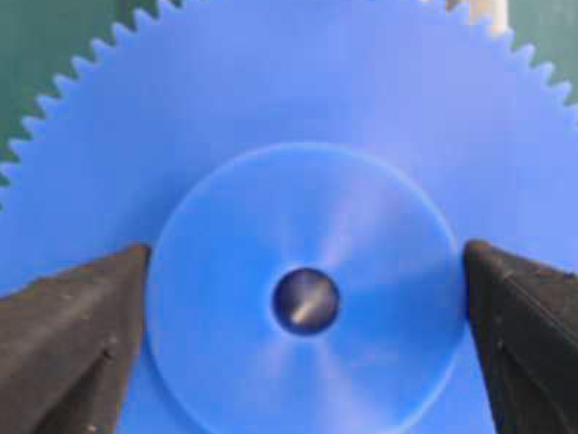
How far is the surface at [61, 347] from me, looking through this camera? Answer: 12.7 cm, roughly.
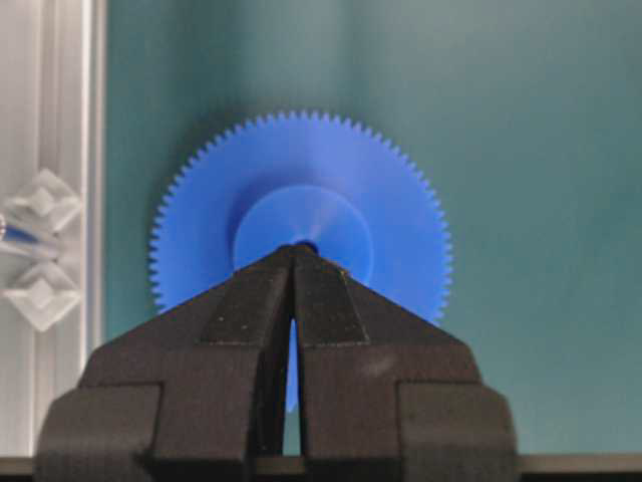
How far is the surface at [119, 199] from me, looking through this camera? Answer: 26.2 cm, roughly.
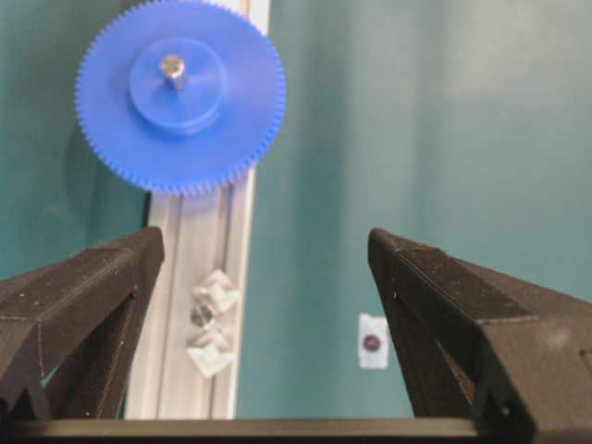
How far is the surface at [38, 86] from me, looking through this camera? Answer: 39.8 cm, roughly.
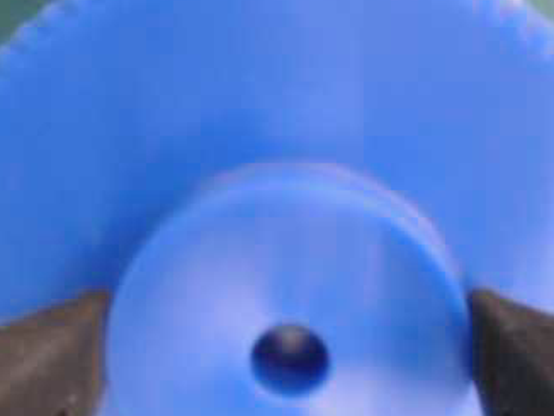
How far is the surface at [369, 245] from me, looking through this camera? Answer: 15.3 cm, roughly.
